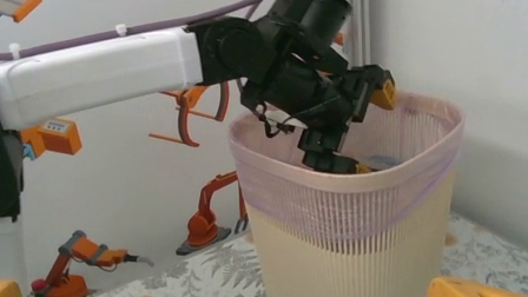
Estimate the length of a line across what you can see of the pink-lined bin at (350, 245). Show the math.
True span ≈ 23.1 cm
Edges: (258, 251), (447, 224)
Apparent span = √((447 − 258)² + (251 − 224)²) = 191 px
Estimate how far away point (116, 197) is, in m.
0.844
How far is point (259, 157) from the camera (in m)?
0.520
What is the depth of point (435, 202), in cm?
51.9
